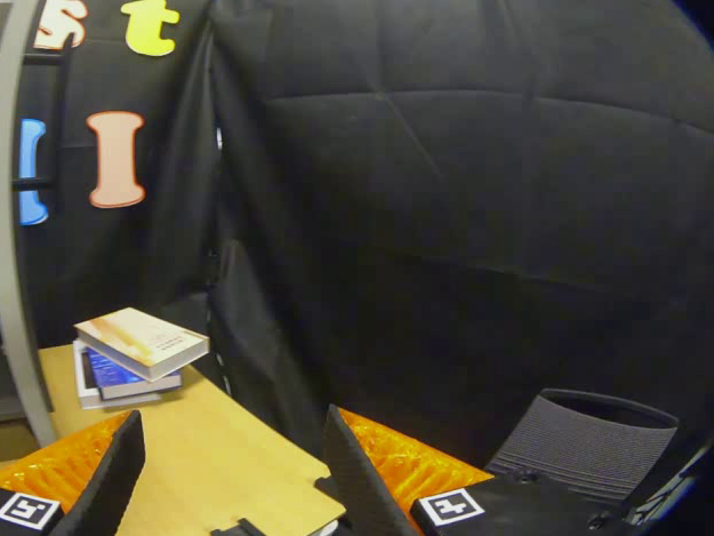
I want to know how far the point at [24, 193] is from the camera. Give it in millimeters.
505 mm
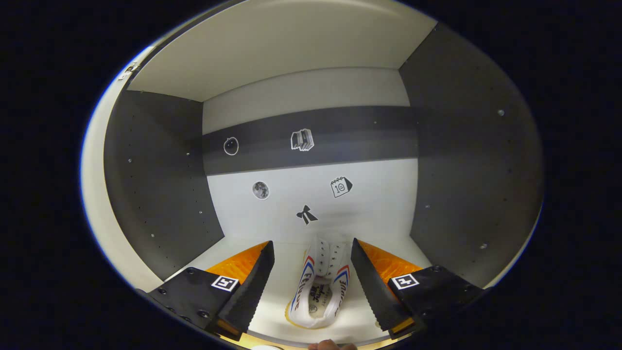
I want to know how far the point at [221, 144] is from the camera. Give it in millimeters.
298 mm
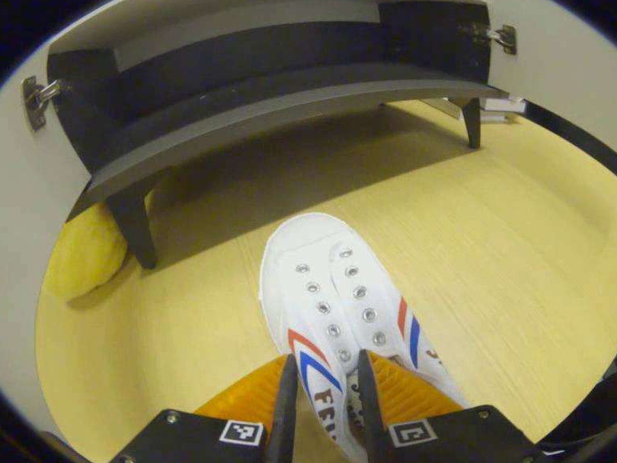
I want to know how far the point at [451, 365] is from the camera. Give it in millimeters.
106 mm
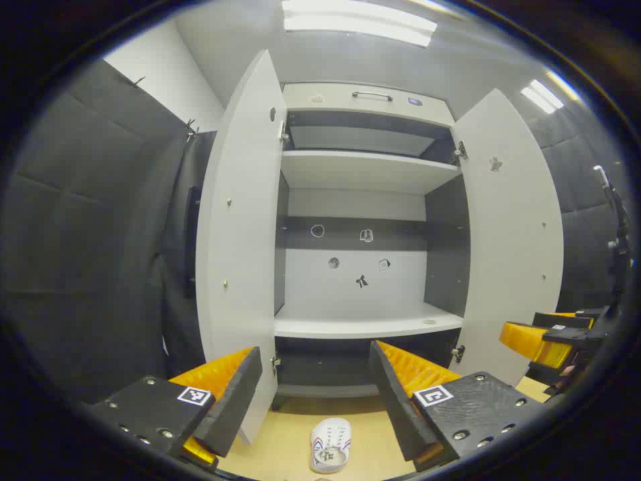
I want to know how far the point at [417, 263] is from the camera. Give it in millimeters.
427 mm
